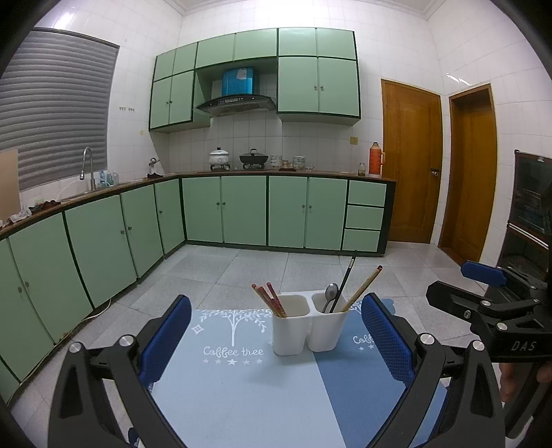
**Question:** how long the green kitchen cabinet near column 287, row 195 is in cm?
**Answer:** I make the green kitchen cabinet near column 287, row 195 about 67.8 centimetres.

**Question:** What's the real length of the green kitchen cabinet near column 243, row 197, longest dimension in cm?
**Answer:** It comes to about 68.3 centimetres.

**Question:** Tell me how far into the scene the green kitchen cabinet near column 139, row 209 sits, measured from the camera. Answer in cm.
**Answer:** It's 142.7 centimetres away.

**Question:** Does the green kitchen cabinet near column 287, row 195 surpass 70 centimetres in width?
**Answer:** no

